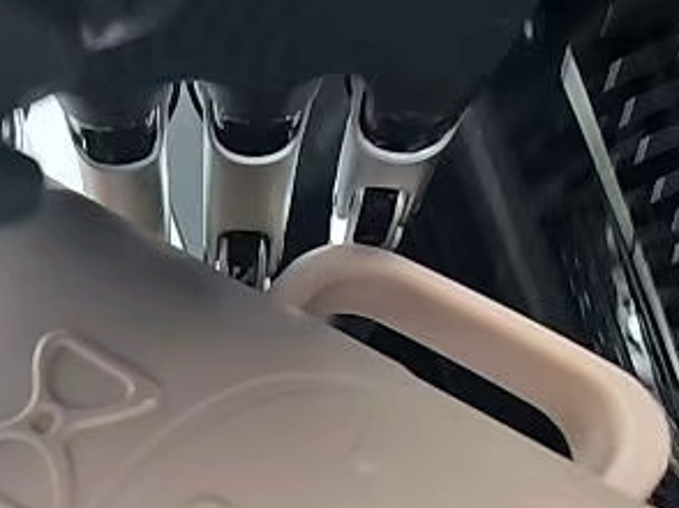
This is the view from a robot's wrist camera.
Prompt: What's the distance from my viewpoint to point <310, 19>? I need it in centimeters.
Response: 8 centimeters

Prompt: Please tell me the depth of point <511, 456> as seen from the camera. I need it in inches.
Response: 3 inches

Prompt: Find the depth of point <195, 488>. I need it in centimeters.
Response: 8 centimeters

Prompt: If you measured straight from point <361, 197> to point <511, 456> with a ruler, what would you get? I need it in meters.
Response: 0.06 meters

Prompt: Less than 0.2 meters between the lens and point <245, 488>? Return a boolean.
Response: True

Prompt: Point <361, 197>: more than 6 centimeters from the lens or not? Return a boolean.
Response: True

